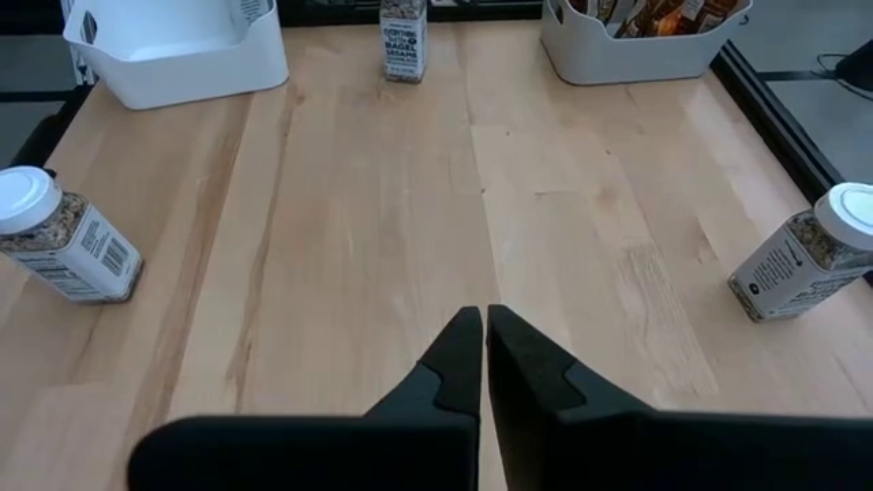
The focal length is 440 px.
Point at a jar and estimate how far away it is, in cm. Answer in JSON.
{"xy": [62, 240], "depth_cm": 27.5}
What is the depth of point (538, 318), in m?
0.333
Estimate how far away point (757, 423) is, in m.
0.035
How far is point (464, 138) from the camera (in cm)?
44.9
